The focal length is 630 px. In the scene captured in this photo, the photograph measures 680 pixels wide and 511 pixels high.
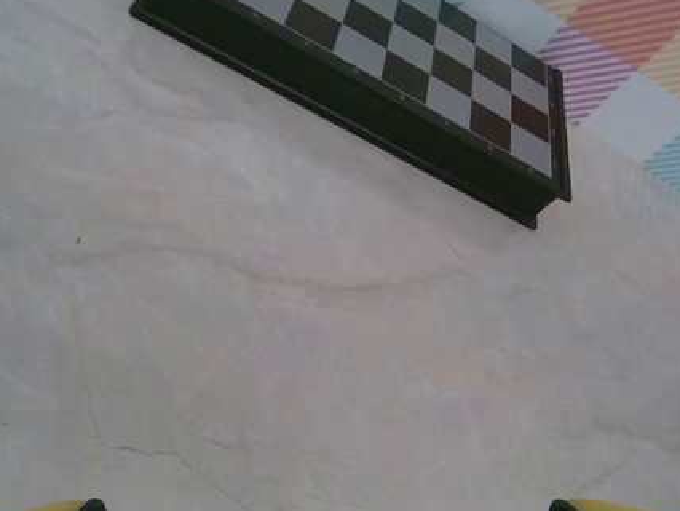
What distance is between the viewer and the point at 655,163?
2.241 feet

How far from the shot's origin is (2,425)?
0.265m

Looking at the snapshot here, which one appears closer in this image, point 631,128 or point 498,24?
point 498,24

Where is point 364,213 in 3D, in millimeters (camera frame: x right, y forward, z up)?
(17, 445, 29)

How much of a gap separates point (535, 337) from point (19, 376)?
343 mm

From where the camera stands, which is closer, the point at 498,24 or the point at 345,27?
the point at 345,27

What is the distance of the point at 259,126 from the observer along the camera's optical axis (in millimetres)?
441

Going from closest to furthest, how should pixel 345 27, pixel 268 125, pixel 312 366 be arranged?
pixel 312 366
pixel 268 125
pixel 345 27

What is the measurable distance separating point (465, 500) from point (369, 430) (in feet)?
0.231

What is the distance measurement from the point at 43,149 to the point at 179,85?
0.364 feet

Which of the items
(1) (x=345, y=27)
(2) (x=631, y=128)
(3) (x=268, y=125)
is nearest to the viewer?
(3) (x=268, y=125)

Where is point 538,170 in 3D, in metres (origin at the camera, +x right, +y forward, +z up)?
(0.157, 0.506, 0.067)

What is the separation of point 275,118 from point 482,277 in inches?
7.49

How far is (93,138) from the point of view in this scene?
37.0cm

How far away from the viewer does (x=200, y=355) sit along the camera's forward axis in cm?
32.8

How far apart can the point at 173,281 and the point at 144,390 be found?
0.217ft

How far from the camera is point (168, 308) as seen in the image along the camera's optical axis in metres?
0.333

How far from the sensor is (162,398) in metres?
0.305

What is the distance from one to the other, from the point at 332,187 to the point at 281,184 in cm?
4.0

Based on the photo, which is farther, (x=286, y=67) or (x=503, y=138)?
(x=503, y=138)

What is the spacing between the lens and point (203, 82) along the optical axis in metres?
0.440

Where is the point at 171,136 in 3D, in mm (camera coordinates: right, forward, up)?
(-107, 399, 75)

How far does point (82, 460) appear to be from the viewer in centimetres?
27.2
